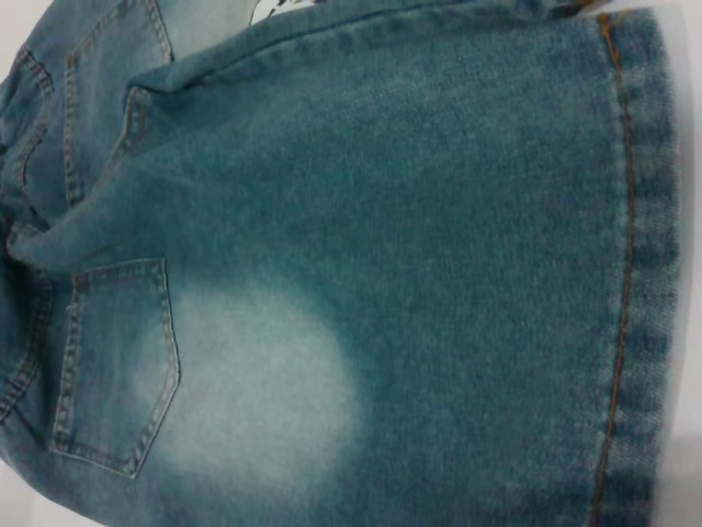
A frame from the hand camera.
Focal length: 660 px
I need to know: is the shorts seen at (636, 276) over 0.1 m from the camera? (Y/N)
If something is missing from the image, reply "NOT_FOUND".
Y
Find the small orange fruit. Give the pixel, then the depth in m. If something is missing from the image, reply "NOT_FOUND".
NOT_FOUND
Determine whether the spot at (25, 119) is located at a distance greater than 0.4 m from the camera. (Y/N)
Y
